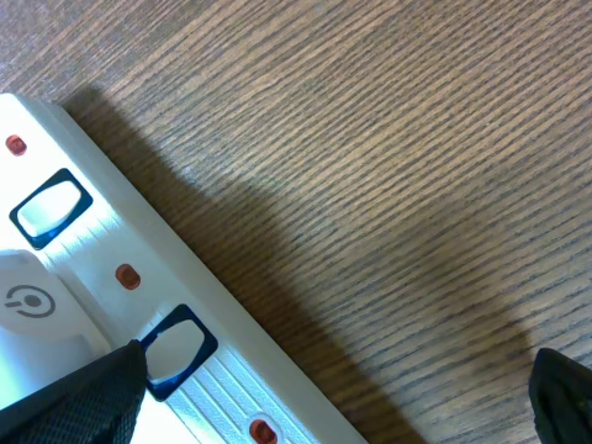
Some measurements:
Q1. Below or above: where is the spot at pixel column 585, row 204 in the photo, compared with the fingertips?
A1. above

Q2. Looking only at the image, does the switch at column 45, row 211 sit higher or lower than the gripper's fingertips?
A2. higher

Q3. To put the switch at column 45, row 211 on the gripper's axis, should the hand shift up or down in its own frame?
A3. up

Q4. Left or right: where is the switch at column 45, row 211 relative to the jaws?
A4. left

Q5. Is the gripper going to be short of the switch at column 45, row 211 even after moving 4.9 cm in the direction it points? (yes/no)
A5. no

